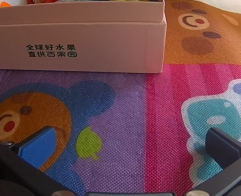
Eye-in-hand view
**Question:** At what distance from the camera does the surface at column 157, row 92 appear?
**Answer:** 19.1 cm

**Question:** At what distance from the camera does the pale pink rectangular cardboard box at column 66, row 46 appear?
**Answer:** 19.2 cm

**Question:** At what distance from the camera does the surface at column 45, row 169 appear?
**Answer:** 14.1 cm

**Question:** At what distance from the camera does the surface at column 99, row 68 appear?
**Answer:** 20.8 cm

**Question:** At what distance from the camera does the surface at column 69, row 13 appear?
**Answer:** 17.2 cm

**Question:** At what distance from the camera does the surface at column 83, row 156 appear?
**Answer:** 14.9 cm

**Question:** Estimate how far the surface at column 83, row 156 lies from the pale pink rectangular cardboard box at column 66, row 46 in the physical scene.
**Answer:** 9.7 cm

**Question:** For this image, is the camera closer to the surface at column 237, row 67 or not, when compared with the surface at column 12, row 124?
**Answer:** No

